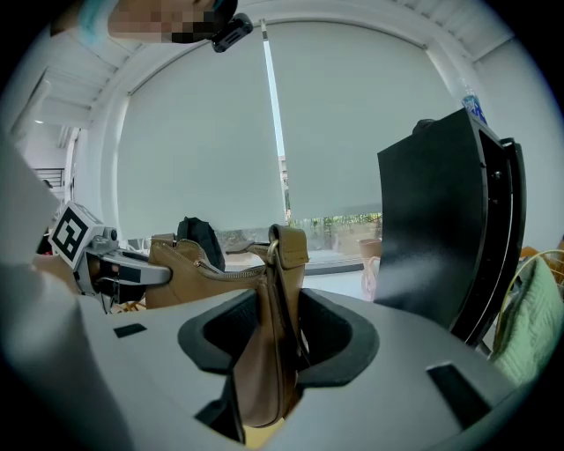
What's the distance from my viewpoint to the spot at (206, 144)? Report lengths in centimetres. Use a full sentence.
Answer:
The estimated depth of the spot at (206, 144) from the camera is 70.4 cm.
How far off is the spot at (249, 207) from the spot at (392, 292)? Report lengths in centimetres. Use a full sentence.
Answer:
The actual distance between the spot at (392, 292) and the spot at (249, 207) is close to 78.4 cm.
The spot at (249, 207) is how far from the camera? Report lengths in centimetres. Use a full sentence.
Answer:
The camera sees the spot at (249, 207) at a depth of 76.2 cm.
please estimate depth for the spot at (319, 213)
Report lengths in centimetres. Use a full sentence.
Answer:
The range from the camera to the spot at (319, 213) is 69.9 cm.
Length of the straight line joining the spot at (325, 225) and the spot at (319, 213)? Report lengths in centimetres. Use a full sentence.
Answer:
The direct distance between the spot at (325, 225) and the spot at (319, 213) works out to 33.7 cm.
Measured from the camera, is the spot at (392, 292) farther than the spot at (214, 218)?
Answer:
No.
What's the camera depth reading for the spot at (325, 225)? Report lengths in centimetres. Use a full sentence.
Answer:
The spot at (325, 225) is at a depth of 100.1 cm.
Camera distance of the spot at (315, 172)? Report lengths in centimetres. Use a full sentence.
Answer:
The spot at (315, 172) lies at roughly 66.6 cm from the camera.
